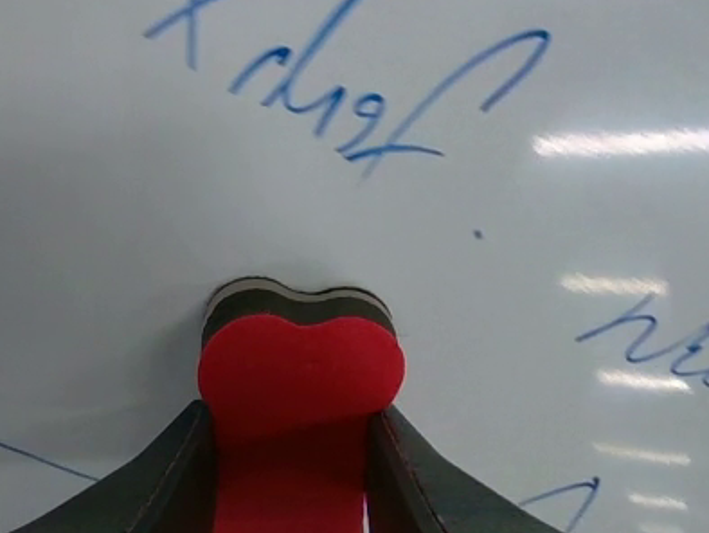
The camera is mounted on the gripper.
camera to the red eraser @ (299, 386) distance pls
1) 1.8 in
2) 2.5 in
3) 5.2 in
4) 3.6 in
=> 3)
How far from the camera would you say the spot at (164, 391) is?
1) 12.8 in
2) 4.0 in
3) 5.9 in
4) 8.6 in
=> 3)
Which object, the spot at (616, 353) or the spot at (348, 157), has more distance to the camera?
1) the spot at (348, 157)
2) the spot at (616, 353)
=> 2)
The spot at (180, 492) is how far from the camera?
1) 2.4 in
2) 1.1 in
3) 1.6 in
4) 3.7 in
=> 4)
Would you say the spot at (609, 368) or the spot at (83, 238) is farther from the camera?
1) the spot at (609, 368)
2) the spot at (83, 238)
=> 1)
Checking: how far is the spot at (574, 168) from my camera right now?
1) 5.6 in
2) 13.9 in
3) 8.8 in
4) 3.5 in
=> 1)
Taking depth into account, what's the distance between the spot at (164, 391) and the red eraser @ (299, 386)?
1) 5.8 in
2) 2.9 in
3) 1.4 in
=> 3)
